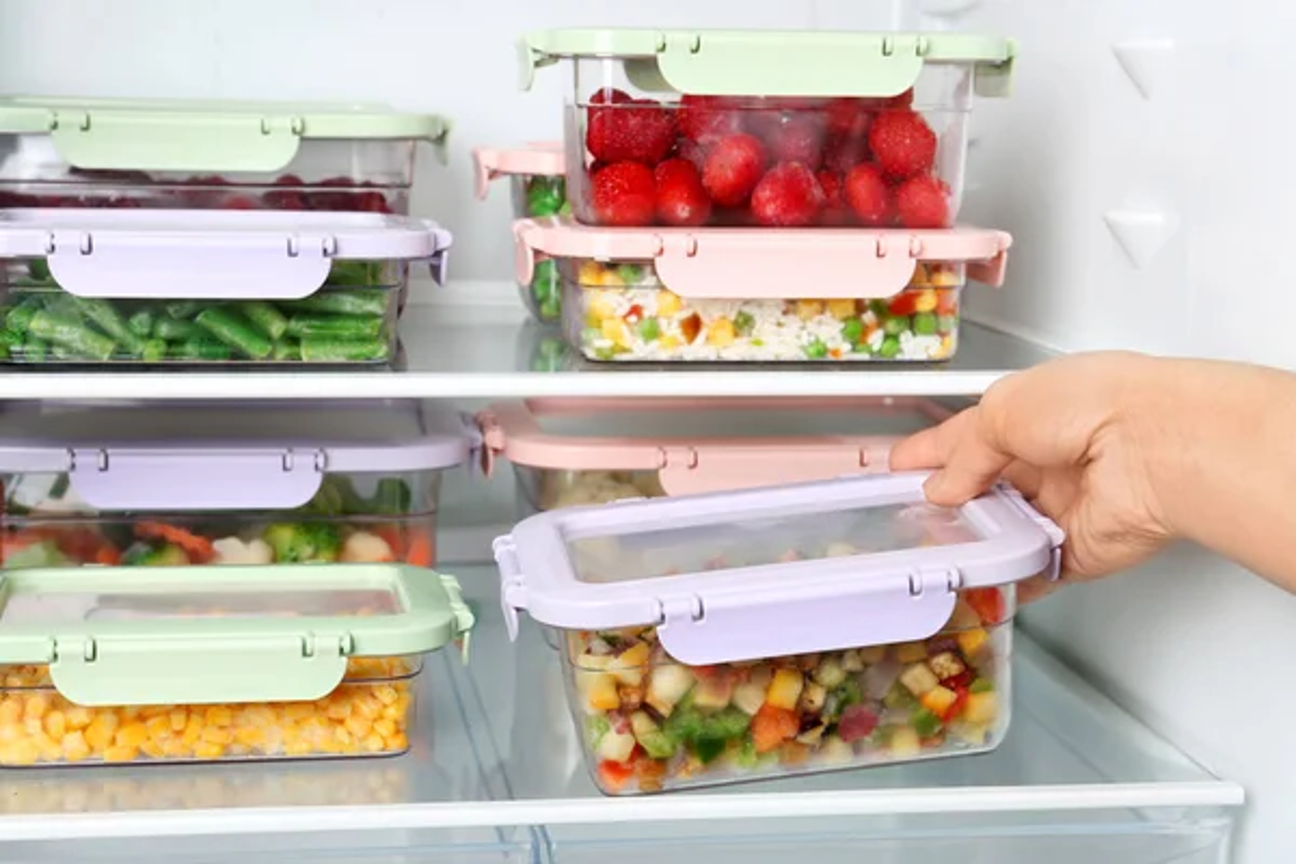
Q: What is the true length of the green container lid at pixel (x=772, y=61), not its size in pixels, in centimeters? A rough figure will do. Use a full sentence.
A: Taking its longest dimension, the green container lid at pixel (x=772, y=61) measures about 19 cm.
Q: Give an estimate of the distance between the plastic food container at pixel (x=780, y=627) and the green container lid at pixel (x=772, y=61). (in centimeters) A rough figure will do. Use a full sentence.
A: The straight-line distance between the plastic food container at pixel (x=780, y=627) and the green container lid at pixel (x=772, y=61) is 23 cm.
Q: How long is the lilac container lid at pixel (x=772, y=564) please, in centimeters? A rough figure will do. Use a full sentence.
A: In the real world, the longest dimension of the lilac container lid at pixel (x=772, y=564) is about 21 cm.
Q: How long is it, the plastic food container at pixel (x=780, y=627), in centimeters? A rough figure will do. Use a full sentence.
A: Measured along its longest side, the plastic food container at pixel (x=780, y=627) is about 21 cm.
